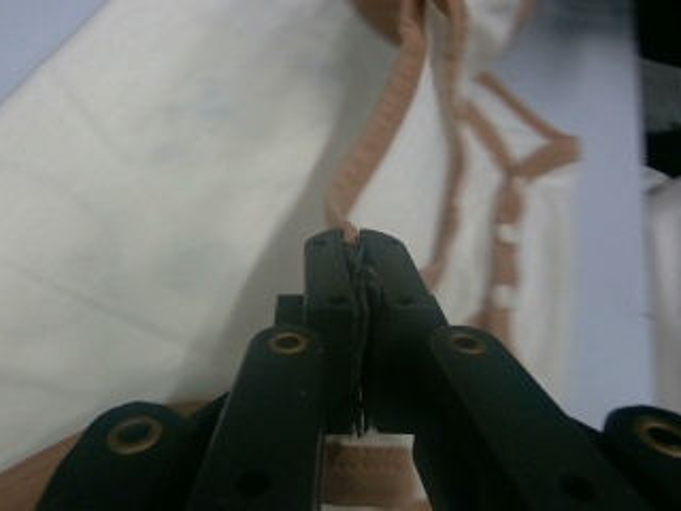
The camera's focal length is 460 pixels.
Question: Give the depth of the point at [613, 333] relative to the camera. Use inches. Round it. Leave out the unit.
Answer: 7

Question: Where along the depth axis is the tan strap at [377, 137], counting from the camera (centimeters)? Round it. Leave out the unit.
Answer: 17

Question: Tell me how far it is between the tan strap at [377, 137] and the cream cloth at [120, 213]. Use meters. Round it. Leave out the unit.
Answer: 0.10

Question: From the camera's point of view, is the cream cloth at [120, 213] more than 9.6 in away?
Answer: No.

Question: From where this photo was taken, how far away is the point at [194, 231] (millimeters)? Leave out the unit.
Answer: 158

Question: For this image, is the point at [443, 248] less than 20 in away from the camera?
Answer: Yes.

